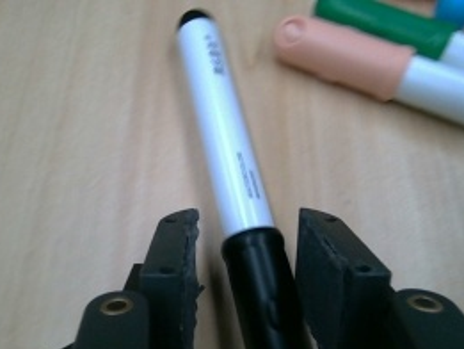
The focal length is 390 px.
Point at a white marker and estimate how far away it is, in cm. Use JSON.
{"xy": [352, 57], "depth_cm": 12.7}
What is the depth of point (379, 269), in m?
0.07
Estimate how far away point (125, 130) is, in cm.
13.4
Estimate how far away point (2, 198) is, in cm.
12.5
